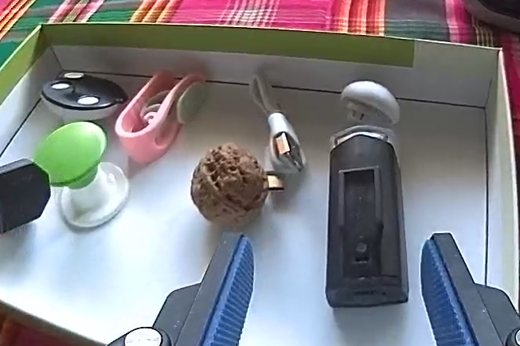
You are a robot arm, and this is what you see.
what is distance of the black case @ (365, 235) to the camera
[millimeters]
157

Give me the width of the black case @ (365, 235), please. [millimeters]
25

